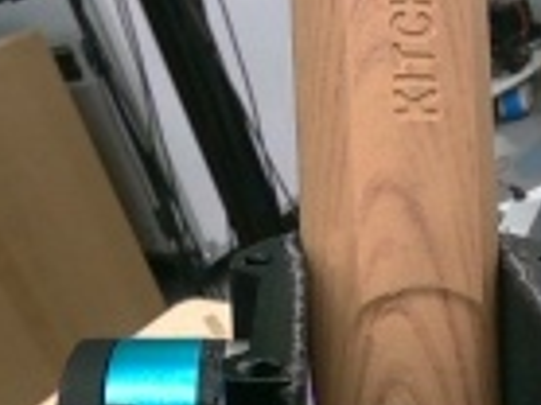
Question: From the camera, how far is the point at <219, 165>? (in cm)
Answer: About 171 cm.

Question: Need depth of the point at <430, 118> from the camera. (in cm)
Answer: Around 10 cm.

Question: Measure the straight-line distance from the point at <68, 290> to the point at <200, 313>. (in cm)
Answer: It's about 149 cm.

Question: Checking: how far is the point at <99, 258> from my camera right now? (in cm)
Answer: The camera is 237 cm from the point at <99, 258>.

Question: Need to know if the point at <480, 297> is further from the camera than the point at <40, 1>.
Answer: Nope.

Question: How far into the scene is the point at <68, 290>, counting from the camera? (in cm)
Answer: Its depth is about 231 cm.

